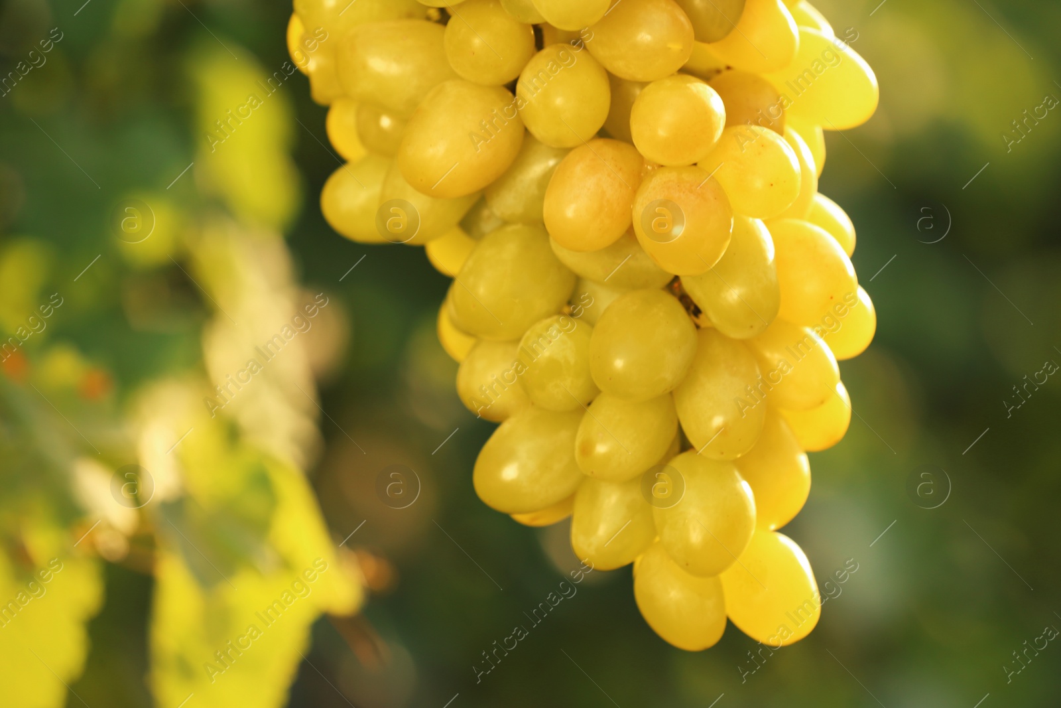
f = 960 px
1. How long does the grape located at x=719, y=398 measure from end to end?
2.2 cm
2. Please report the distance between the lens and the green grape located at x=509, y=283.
16.8 cm
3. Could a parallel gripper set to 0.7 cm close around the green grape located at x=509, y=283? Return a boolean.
false
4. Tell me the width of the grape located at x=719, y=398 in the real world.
1.5 cm
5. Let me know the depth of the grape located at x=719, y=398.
15.9 cm
